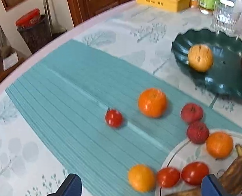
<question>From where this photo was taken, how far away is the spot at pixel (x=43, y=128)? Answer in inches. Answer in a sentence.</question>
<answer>The range from the camera to the spot at pixel (x=43, y=128) is 11.4in.</answer>
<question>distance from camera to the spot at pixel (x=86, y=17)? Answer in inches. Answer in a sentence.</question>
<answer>Looking through the camera, the spot at pixel (x=86, y=17) is about 50.2in away.</answer>
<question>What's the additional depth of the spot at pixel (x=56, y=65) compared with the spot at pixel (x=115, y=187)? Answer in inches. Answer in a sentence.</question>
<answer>From the camera, the spot at pixel (x=56, y=65) is more distant than the spot at pixel (x=115, y=187) by 7.4in.</answer>
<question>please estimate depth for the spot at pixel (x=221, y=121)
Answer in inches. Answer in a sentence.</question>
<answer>The distance from the camera to the spot at pixel (x=221, y=121) is 10.2in.</answer>
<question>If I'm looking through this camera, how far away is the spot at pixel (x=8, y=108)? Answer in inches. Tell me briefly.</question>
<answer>The spot at pixel (x=8, y=108) sits 13.4in from the camera.</answer>
